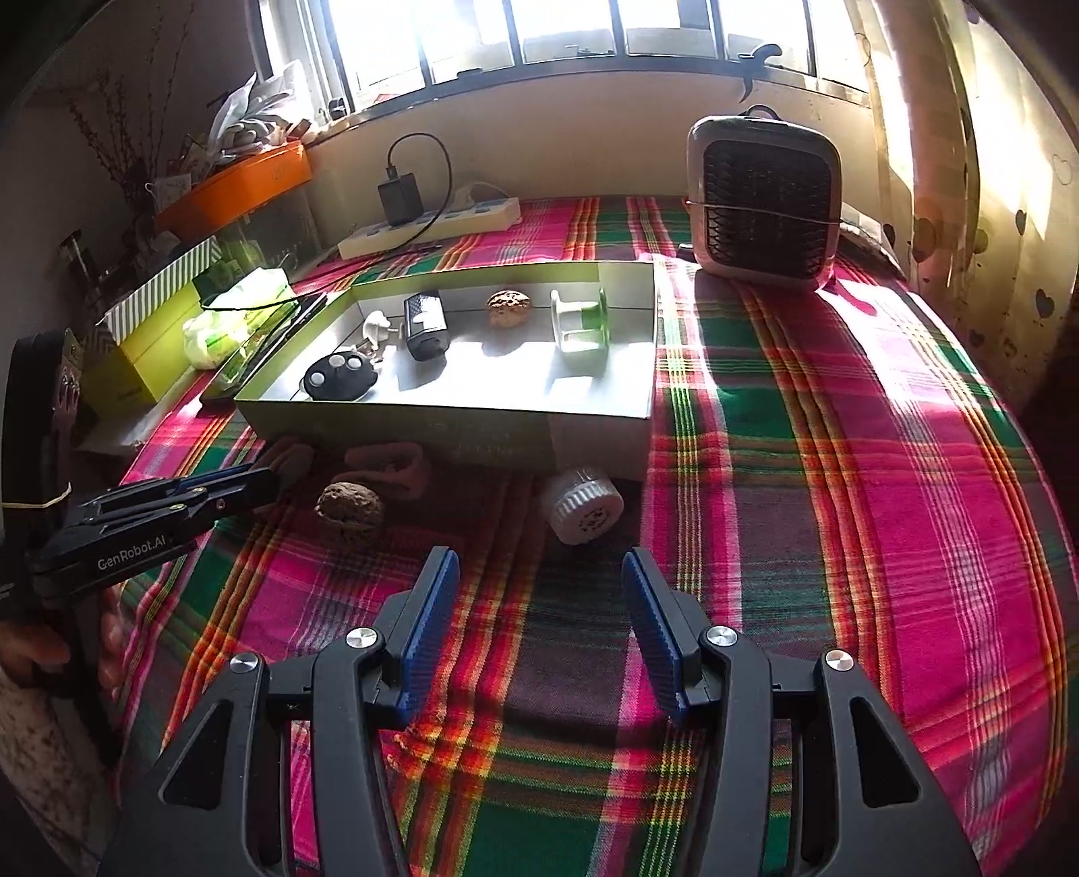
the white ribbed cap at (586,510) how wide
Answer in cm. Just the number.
2.6
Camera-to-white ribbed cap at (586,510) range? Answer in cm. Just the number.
14.3
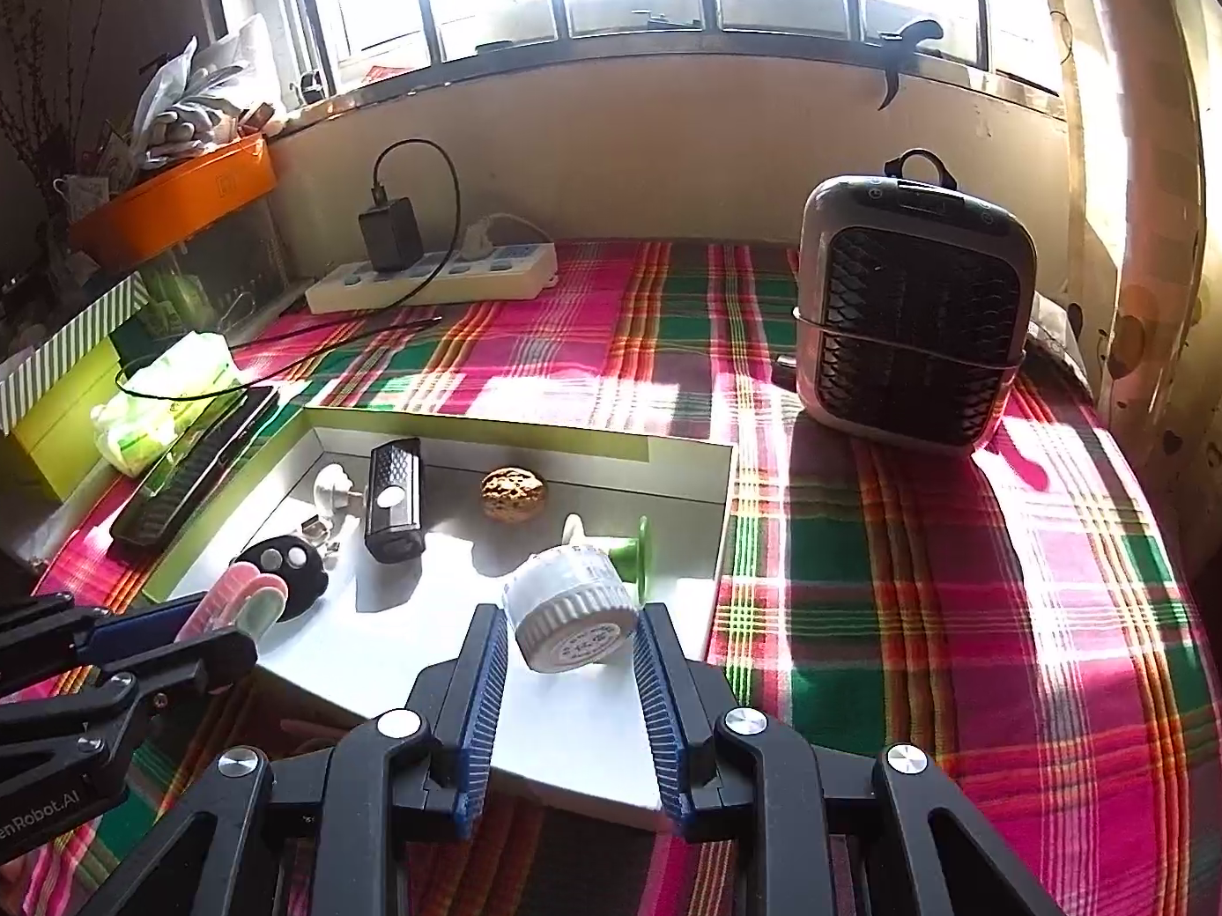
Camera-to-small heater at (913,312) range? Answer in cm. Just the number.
19.6
